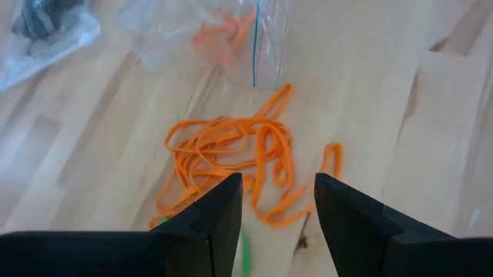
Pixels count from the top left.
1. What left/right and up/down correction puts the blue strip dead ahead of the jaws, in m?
0.002 meters to the left, 0.090 meters up
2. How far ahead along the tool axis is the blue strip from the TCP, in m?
about 0.178 meters
